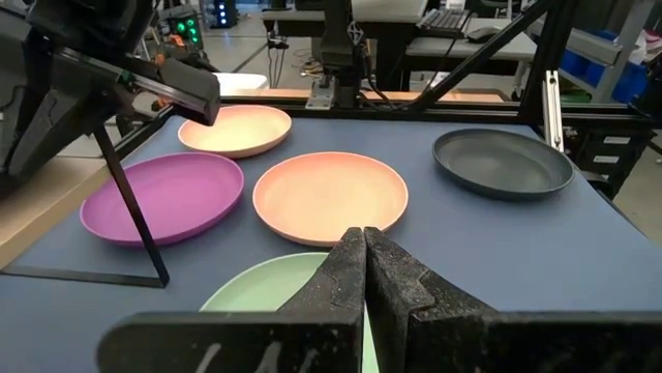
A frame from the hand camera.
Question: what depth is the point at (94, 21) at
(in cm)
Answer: I'd estimate 19.4cm.

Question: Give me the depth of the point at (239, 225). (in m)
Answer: Depth: 0.410m.

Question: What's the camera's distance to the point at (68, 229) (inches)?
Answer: Roughly 16.0in from the viewpoint.

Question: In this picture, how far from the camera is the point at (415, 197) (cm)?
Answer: About 45.6cm from the camera.

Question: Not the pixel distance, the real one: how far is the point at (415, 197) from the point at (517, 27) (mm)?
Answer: About 375mm apart.

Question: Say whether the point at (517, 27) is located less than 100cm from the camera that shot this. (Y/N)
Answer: Y

